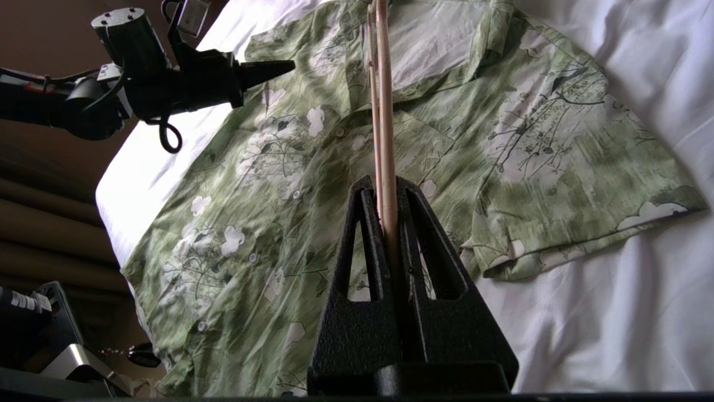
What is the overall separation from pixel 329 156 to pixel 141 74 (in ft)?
0.765

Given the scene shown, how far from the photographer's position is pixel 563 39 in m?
0.383

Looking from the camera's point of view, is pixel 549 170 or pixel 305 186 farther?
pixel 305 186

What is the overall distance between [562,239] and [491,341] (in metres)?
0.283

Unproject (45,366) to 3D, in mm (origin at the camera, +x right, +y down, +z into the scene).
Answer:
(-512, 271, 591)

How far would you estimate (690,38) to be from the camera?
32.4cm

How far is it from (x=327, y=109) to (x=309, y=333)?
0.308 meters

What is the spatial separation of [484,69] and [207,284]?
464 mm

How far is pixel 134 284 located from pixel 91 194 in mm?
886

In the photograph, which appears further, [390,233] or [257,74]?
[257,74]

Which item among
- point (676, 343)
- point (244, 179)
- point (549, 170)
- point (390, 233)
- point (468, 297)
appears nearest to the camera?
point (468, 297)

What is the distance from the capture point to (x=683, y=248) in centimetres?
27.4

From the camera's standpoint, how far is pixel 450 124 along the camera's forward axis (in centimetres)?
41.5

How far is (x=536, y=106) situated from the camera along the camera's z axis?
1.216 ft

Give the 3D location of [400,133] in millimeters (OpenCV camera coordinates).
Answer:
(54, -83, 448)

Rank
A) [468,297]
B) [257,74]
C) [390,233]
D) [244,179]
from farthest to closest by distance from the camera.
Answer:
[244,179] → [257,74] → [390,233] → [468,297]

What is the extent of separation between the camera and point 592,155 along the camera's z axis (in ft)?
1.074

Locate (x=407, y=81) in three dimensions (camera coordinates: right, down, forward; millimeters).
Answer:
(66, -157, 477)

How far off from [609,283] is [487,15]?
0.312m

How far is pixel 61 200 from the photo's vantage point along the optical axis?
119.0cm

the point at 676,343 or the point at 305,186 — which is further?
the point at 305,186

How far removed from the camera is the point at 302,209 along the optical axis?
0.486m

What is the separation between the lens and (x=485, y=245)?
0.339 meters
